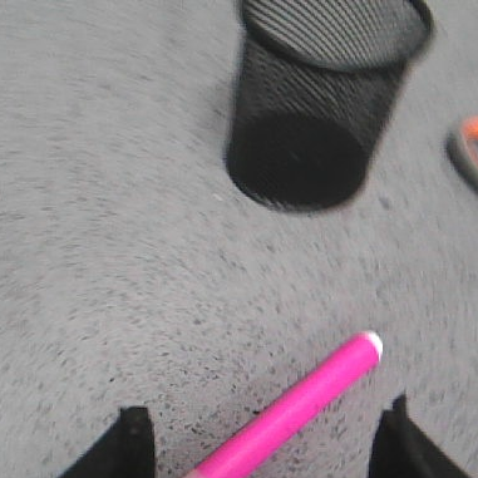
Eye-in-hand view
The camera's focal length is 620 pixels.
### Which way does the bin at pixel <323, 93> need to move, left or right, to be horizontally centred in the photo?
A: left
B: right
A

### Using the wrist camera's axes, express the position of the pen at pixel <280, 434> relative to the bin at pixel <323, 93> as left/right, up/down and forward/back distances.
A: left: 2 cm; up: 14 cm; back: 1 cm
B: left: 2 cm; down: 14 cm; back: 1 cm
B

